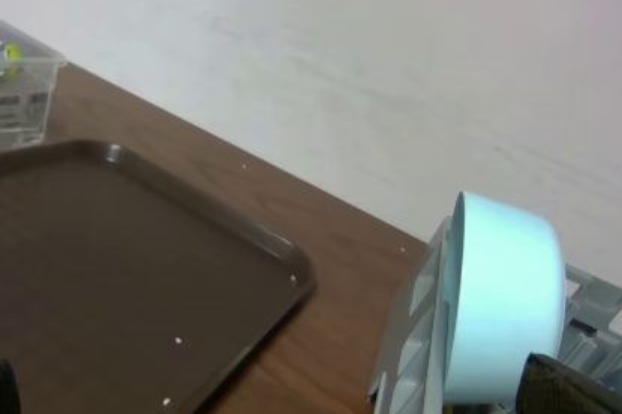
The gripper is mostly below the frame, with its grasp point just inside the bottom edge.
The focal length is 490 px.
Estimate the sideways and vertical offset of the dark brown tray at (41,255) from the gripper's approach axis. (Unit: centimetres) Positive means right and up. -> [-17.7, -10.7]
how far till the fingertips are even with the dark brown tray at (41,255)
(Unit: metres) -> 0.253
